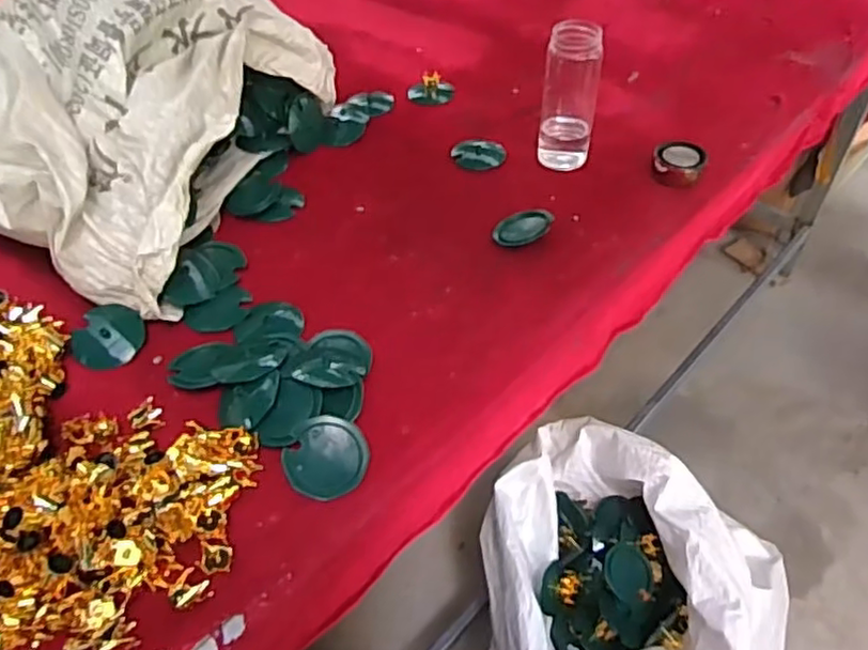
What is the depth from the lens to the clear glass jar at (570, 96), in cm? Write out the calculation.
Opposite edges: (579, 19), (557, 171)
Actual size across the line of sight ≈ 20.8 cm
Apparent size = sqrt((579 - 557)^2 + (171 - 19)^2) = 154 px
Focal length ≈ 680 px
Distance = focal length * actual size / apparent size = 680 * 20.8 / 154 = 91.8 cm
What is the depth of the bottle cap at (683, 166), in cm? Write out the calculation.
Opposite edges: (652, 163), (706, 163)
Actual size across the line of sight ≈ 7.3 cm
Apparent size = 706 - 652 = 54 px
Distance = focal length * actual size / apparent size = 680 * 7.3 / 54 = 91.9 cm
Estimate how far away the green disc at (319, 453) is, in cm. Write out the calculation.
Opposite edges: (281, 458), (369, 458)
Actual size across the line of sight ≈ 8.2 cm
Apparent size = 369 - 281 = 88 px
Distance = focal length * actual size / apparent size = 680 * 8.2 / 88 = 63.4 cm
